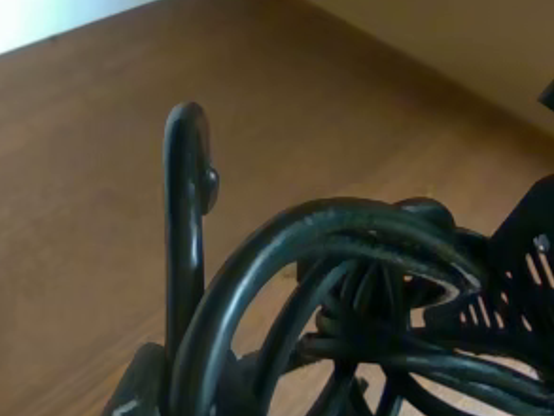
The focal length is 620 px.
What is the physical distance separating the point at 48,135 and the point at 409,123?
0.468 metres

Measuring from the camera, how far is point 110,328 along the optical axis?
497 mm

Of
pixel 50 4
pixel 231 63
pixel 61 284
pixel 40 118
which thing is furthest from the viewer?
pixel 231 63

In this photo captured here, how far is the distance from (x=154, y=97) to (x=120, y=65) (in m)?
0.076

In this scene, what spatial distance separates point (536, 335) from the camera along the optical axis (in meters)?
0.226

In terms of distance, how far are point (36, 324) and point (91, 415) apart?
0.087m

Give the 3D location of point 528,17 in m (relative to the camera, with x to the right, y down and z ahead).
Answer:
(0.340, -0.261, 0.870)

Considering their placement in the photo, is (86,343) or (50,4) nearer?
(86,343)

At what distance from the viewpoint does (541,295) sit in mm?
226

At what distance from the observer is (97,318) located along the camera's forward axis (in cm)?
49.8

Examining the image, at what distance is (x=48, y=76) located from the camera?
69.7 cm

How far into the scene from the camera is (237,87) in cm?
78.7

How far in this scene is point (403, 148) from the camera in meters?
0.794

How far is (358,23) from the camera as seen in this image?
100.7 centimetres

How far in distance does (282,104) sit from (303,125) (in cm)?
4.3

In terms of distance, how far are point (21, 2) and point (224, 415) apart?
729 millimetres

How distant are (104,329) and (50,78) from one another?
1.152ft

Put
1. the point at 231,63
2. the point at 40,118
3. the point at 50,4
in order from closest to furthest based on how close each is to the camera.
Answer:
1. the point at 40,118
2. the point at 50,4
3. the point at 231,63

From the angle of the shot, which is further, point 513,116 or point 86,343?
point 513,116

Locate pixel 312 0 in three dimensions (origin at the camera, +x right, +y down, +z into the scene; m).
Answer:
(0.058, -0.351, 1.033)

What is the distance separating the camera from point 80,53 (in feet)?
2.457

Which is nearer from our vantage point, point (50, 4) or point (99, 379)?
point (99, 379)

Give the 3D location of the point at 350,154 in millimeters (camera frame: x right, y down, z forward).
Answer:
(85, -66, 754)
